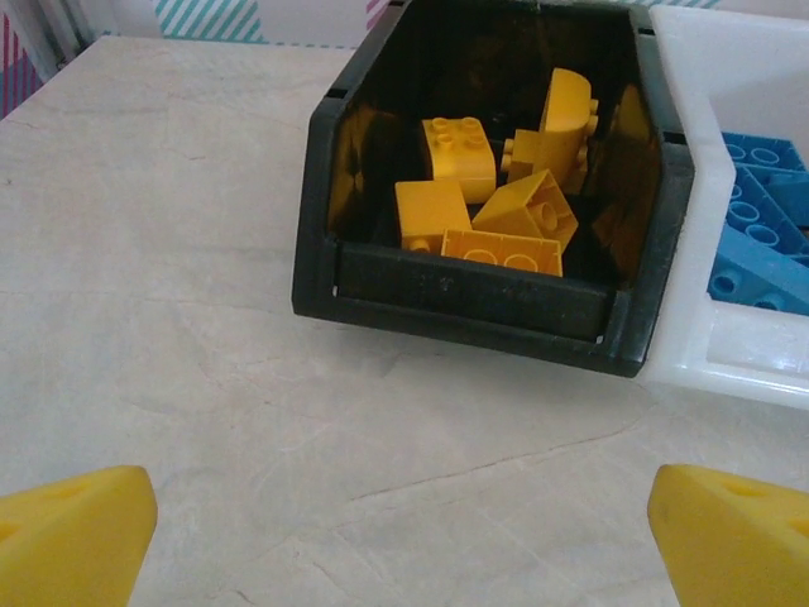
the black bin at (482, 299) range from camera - 16.7 cm
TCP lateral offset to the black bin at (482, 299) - 2.8 cm to the right
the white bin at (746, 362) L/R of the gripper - right
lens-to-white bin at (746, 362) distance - 15.3 cm
